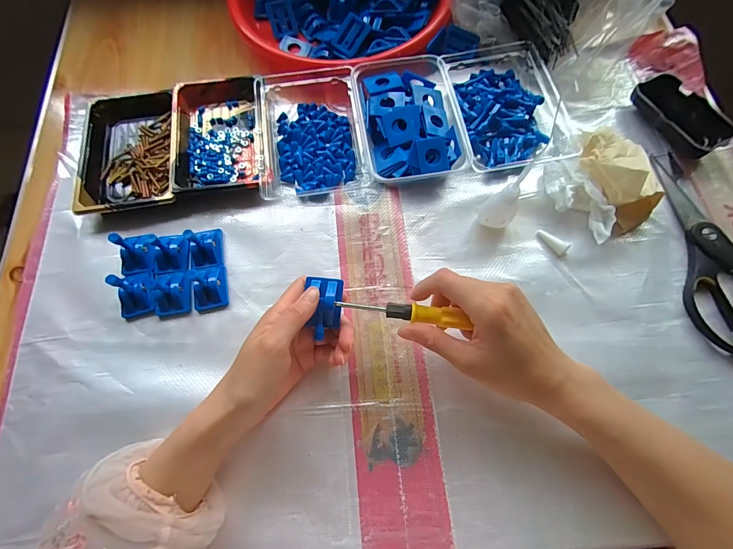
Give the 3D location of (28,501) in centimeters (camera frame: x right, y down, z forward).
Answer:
(-29.8, 20.0, 30.4)

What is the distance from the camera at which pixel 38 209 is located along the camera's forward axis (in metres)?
0.401

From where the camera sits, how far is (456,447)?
1.005ft

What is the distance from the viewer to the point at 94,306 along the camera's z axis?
0.359 meters

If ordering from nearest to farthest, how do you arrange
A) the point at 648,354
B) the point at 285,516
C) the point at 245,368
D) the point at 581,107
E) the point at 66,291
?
the point at 245,368 < the point at 285,516 < the point at 648,354 < the point at 66,291 < the point at 581,107

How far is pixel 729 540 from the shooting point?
23.9 cm

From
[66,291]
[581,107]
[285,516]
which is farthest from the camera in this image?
[581,107]

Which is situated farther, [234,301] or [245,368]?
[234,301]

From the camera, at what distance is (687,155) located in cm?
39.8

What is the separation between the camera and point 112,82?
46.8 centimetres

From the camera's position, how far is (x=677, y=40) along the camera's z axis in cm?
44.4

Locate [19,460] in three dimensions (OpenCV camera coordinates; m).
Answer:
(-0.316, 0.170, 0.315)

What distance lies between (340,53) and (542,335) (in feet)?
1.364

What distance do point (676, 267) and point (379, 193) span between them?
32.4 centimetres

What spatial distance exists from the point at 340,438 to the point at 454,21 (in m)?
0.538

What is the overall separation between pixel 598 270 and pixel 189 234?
415 millimetres

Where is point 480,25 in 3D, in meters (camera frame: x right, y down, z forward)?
(0.152, -0.331, 0.460)

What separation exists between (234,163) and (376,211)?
18.2 cm

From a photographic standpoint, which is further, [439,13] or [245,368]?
[439,13]

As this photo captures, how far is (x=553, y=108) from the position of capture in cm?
41.2

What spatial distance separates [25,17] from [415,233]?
4.733 ft

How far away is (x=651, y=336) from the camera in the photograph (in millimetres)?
332

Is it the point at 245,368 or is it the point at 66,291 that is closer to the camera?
the point at 245,368
